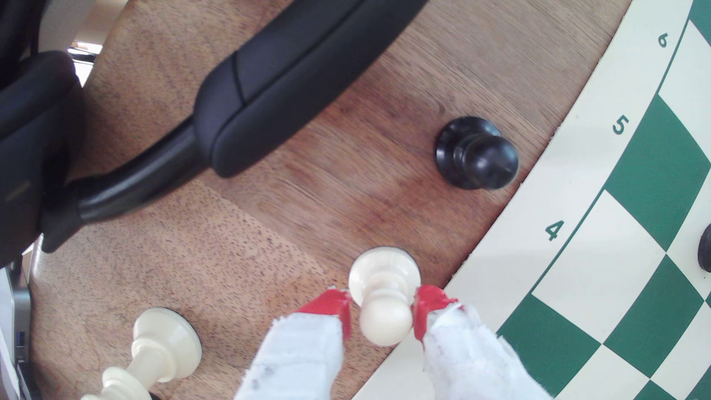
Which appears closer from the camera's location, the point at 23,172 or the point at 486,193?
the point at 23,172

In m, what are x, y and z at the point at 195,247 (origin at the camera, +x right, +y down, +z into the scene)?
(-0.050, 0.011, 0.120)

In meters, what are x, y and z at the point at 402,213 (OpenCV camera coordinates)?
(0.007, 0.001, 0.117)

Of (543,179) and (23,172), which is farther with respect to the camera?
(543,179)

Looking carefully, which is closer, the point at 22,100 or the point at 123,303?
the point at 22,100

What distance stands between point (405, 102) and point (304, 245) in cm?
4.5

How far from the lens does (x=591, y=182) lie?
11.4 centimetres

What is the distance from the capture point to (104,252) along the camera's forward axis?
0.121 meters

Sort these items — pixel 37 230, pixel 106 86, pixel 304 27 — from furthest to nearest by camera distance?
pixel 106 86 > pixel 37 230 > pixel 304 27

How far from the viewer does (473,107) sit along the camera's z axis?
11.1cm

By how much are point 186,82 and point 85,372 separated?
4.74 inches

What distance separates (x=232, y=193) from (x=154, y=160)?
0.132 feet

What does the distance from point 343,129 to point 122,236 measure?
2.96 inches

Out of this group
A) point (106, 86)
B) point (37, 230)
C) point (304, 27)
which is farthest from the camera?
point (106, 86)

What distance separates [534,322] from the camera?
123 mm

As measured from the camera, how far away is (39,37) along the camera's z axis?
106mm

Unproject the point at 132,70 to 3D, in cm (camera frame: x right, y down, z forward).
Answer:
(-6.9, -4.0, 10.8)

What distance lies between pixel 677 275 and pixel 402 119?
0.350 ft

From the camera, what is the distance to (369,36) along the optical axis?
68mm

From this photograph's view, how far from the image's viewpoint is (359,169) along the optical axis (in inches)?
4.52

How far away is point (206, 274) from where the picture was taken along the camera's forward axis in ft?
0.400

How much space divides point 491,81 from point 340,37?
56 millimetres

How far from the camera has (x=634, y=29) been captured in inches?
4.07
